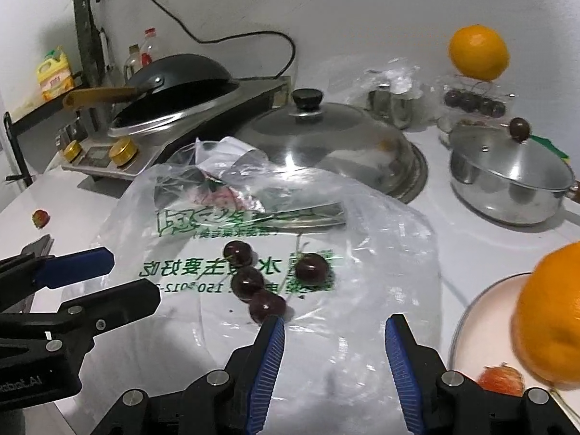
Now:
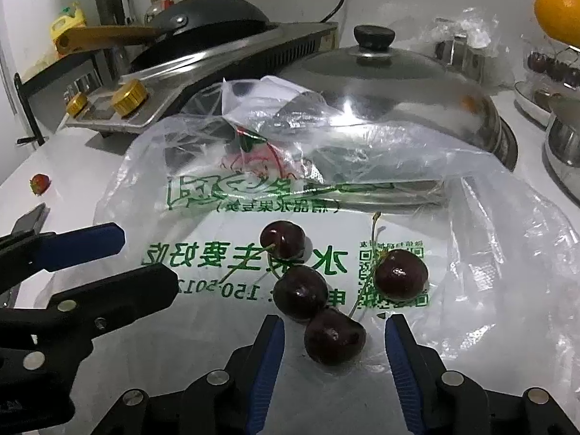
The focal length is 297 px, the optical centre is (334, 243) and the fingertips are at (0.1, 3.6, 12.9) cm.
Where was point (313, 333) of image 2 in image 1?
[254, 307]
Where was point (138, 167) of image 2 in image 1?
[132, 205]
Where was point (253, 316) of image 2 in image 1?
[219, 304]
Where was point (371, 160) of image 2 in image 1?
[293, 195]
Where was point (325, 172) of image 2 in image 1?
[265, 205]
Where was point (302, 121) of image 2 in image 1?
[250, 170]
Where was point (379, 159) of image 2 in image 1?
[297, 194]
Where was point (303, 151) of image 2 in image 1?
[251, 191]
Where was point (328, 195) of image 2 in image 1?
[269, 223]
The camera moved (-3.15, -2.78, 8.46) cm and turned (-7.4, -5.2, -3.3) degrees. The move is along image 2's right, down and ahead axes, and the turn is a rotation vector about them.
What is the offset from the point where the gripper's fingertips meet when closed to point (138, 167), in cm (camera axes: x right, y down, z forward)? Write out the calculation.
Match in image 1: (132, 205)
Lens distortion: too large to triangulate
Estimated depth ≈ 14.8 cm
Right of the camera ≈ -12.0 cm
Down from the camera ≈ -4.7 cm
Offset = (right, down, depth) − fingertips = (-12.0, -4.7, 14.8) − (0.1, 3.6, 12.9) = (-12.1, -8.3, 1.9) cm
If I closed now, would that point be between the fingertips? no
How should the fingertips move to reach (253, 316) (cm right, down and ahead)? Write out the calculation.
Match in image 1: (219, 304)
Lens distortion: small
With the camera's turn undone = (219, 304) rotated by (7.4, 5.2, 3.3) degrees = (249, 258)
Shift in y = 258 − 316 = -58 px
Pixels from centre = 258 − 243 = 15 px
Depth = (focal length × move down − pixels from centre × move ahead) ÷ shift = (297 × (-2.78) − 15 × 8.46) ÷ (-58) = (-825.66 − 126.9) ÷ (-58) = -952.56 ÷ (-58) = 16.4 cm
Right of the camera ≈ -4.7 cm
Down from the camera ≈ 4.2 cm
Offset = (right, down, depth) − fingertips = (-4.7, 4.2, 16.4) − (0.1, 3.6, 12.9) = (-4.8, 0.6, 3.5) cm
If I closed now, would that point be between the fingertips? no
